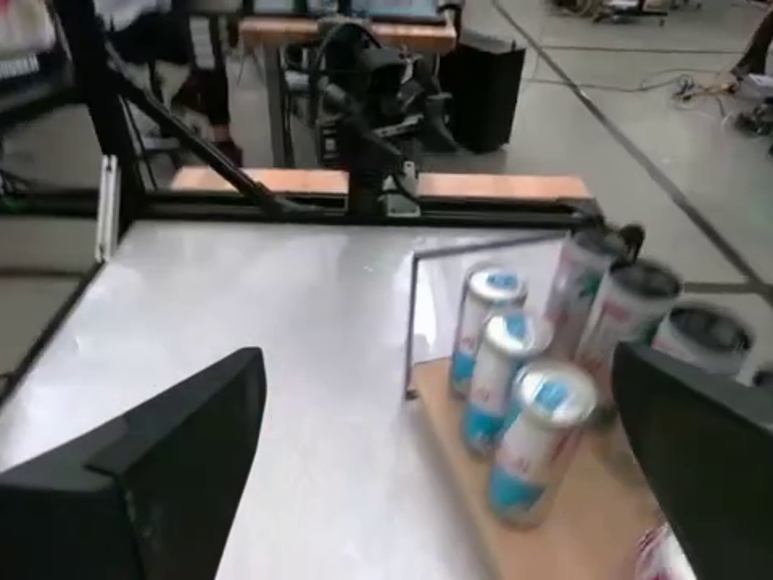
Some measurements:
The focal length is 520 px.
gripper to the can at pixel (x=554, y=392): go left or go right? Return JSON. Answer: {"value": "right"}
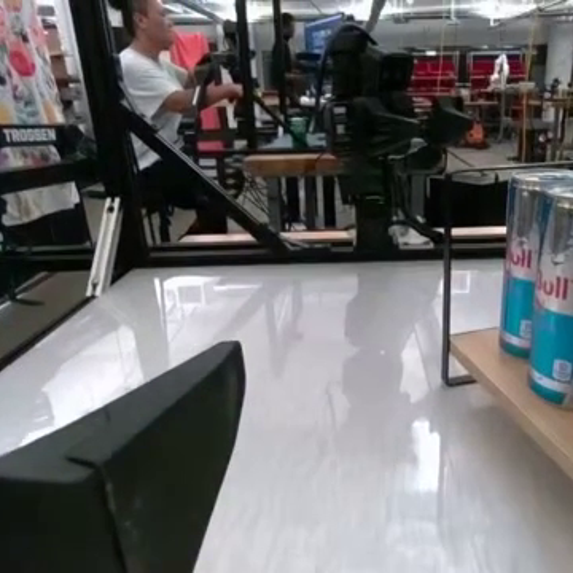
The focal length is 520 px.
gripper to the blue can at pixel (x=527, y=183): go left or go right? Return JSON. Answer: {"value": "right"}
